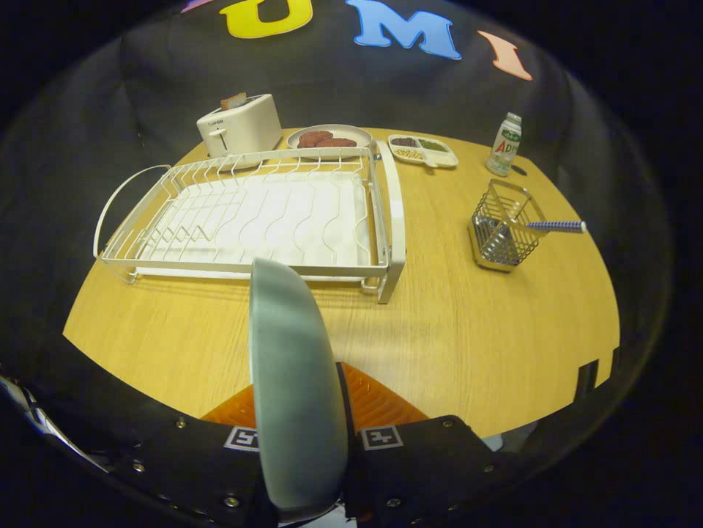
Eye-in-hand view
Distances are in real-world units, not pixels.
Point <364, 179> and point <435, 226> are 0.150 m apart.
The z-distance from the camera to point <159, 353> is 0.202 m.
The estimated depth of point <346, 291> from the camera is 0.267 m.
